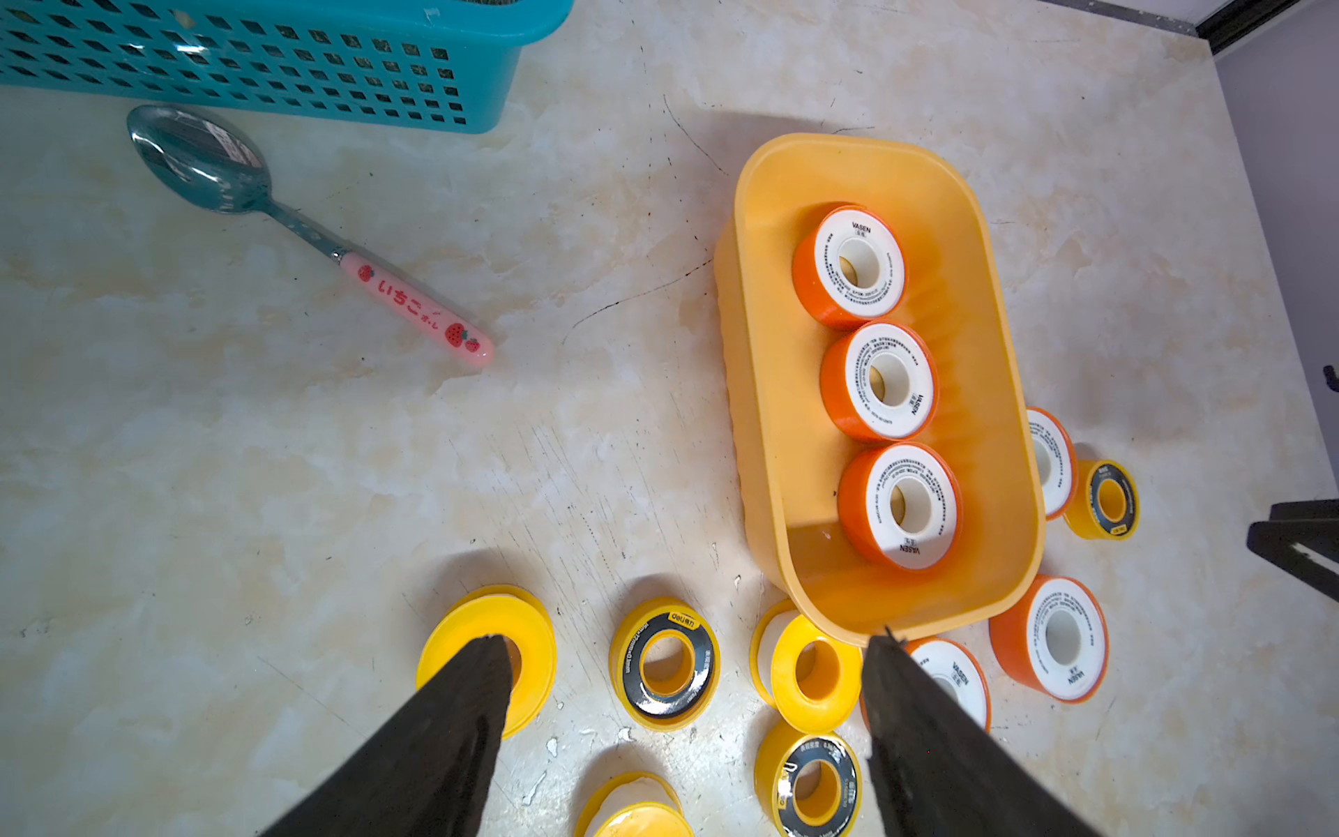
Edge to edge, how wide is the orange-white tape roll located at x=876, y=379? 0.074 metres
How far is the orange-white tape roll located at x=876, y=379 located from the shiny metal spoon located at x=206, y=164? 0.366 metres
Find the depth of the shiny metal spoon located at x=206, y=164. 0.210 metres
